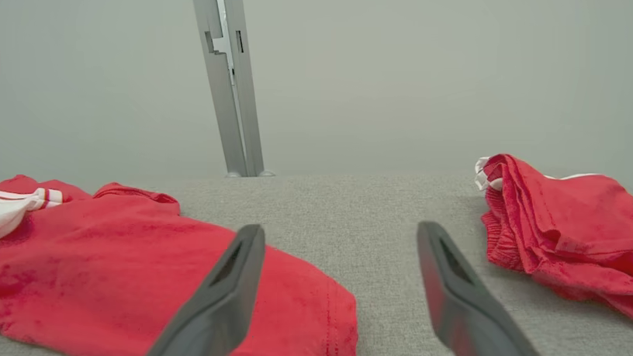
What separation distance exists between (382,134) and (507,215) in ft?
1.56

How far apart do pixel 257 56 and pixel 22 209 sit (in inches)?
18.01

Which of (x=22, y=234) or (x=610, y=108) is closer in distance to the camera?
(x=22, y=234)

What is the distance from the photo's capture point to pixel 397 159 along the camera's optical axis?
762 mm

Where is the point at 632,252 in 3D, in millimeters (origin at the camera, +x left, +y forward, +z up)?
(-213, 244, -50)

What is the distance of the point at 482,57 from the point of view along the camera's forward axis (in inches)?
26.41

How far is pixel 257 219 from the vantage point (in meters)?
0.36

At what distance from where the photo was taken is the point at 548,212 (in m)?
0.27

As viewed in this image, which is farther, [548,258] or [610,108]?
[610,108]

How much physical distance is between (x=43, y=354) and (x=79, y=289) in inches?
1.69

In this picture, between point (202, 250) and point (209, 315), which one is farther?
point (202, 250)

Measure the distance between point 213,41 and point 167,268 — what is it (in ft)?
1.73

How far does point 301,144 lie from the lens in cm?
75.6

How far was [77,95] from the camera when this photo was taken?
0.72 m

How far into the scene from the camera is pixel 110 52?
69.0 cm

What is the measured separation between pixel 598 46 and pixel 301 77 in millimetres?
520

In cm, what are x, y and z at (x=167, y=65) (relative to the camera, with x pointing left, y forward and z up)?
(26.3, 69.8, 19.9)

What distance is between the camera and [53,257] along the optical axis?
0.26 m

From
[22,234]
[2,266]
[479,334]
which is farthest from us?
[22,234]

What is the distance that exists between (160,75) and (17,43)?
25.6cm

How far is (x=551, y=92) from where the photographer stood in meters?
0.69

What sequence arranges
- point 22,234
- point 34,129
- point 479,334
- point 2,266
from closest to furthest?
point 479,334, point 2,266, point 22,234, point 34,129

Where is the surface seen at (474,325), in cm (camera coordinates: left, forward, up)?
(-3.1, 7.2, -2.9)
